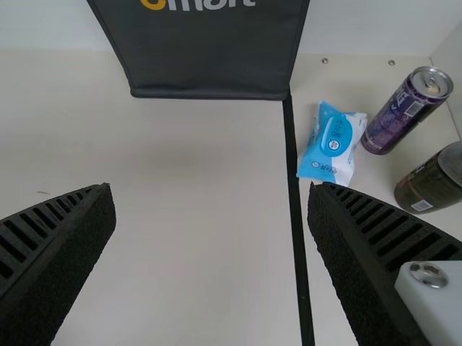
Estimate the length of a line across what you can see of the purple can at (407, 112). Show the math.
Physical span ≈ 5.4 cm
Opposite edges: (391, 96), (418, 123)
Apparent span = √((418 − 391)² + (123 − 96)²) = 38 px
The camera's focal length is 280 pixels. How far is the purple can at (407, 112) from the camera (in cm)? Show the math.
Distance from the camera = focal length × physical span / apparent span = 280 × 5.4 / 38 = 39.8 cm
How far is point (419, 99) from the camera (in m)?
0.380
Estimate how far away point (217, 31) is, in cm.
42.2
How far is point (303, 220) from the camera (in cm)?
44.9
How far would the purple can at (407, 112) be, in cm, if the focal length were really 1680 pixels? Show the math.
Distance from the camera = focal length × physical span / apparent span = 1680 × 5.4 / 38 = 238.7 cm
